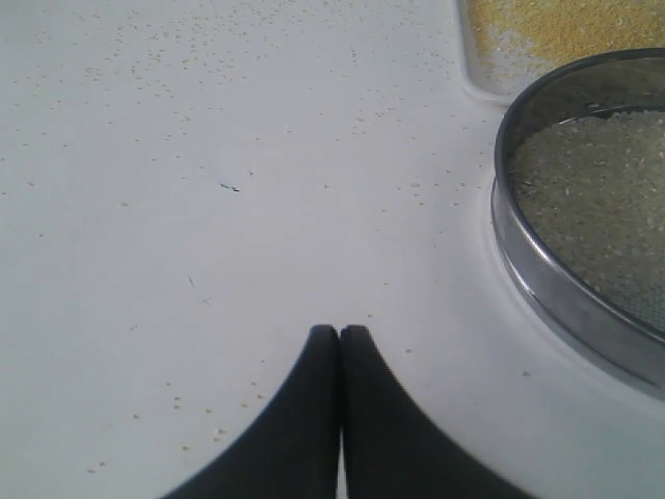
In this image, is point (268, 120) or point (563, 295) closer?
point (563, 295)

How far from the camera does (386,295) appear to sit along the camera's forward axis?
25.8 cm

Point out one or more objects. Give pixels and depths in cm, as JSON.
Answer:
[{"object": "tray", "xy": [472, 72], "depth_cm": 36.8}, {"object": "sieve", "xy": [541, 282], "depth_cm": 22.6}]

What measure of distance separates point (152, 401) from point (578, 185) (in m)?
0.24

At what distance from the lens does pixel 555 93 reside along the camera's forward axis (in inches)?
11.71

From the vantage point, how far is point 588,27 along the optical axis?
39.1cm

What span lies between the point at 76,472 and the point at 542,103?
297mm

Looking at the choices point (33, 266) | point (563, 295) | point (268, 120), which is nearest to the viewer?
point (563, 295)

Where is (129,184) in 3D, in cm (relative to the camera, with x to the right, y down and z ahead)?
(-12.6, -2.6, 32.2)

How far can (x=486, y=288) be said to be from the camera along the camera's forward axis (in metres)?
0.26

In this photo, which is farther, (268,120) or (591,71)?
(268,120)

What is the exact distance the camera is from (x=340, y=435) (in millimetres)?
91

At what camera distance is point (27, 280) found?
0.912 feet

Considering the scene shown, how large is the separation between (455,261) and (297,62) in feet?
0.72

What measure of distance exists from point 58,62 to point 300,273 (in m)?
0.30

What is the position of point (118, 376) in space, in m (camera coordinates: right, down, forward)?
(-0.098, 0.070, 0.239)

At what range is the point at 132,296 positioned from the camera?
26.7cm

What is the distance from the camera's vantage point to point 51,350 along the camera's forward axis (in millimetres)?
250
